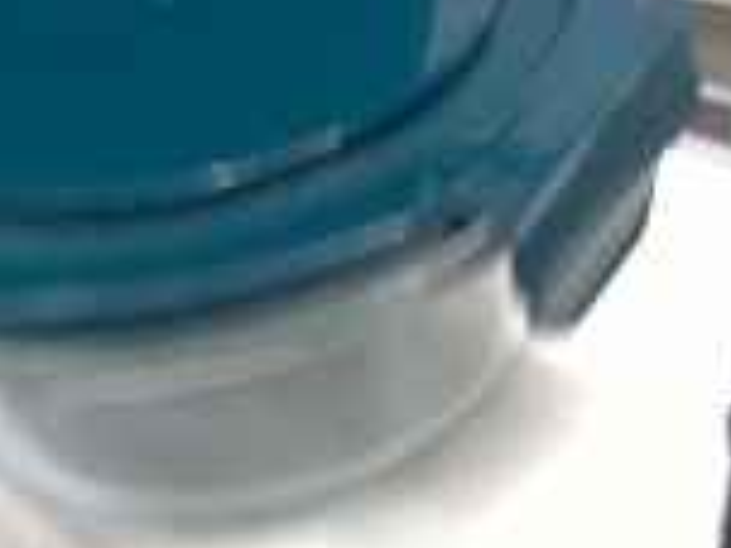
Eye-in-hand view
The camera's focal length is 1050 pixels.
| pixel <26, 329> depth estimate | 4.8 inches |
| farther target (pixel <584, 146>, pixel <194, 45>) | pixel <194, 45> |
| real distance pixel <108, 319> to pixel <132, 16> | 2.8 inches |
